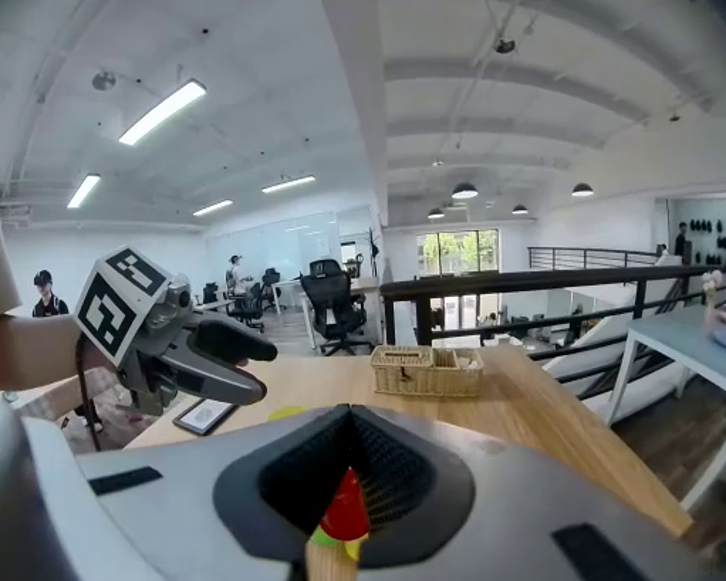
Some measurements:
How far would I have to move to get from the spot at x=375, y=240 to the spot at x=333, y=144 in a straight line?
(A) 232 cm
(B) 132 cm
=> A
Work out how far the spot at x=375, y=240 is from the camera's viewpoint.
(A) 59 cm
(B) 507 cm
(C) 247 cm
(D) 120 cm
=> B
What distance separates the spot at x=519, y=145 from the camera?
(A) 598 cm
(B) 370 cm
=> B
